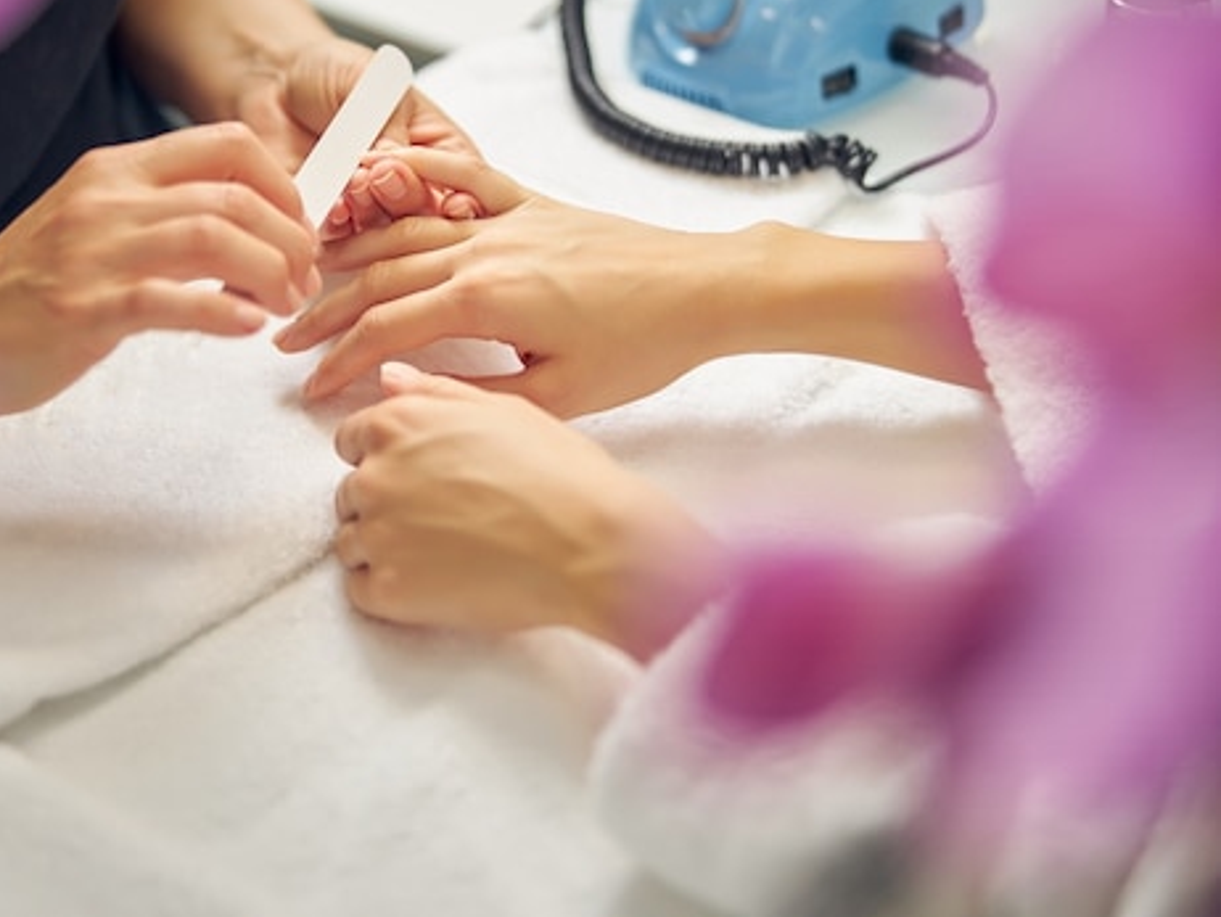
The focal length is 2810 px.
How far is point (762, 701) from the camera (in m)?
0.947
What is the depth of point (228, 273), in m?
1.072
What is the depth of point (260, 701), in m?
1.043
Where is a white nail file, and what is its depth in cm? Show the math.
Position in the image: (352, 130)
Edge pixels: (307, 218), (400, 51)
Apparent size = √((400 − 307)² + (218 − 51)²) = 191 px
True size ≈ 8.1 cm
Distance from the camera = focal length × true size ÷ apparent size = 2810 × 8.1 ÷ 191 = 119.2 cm
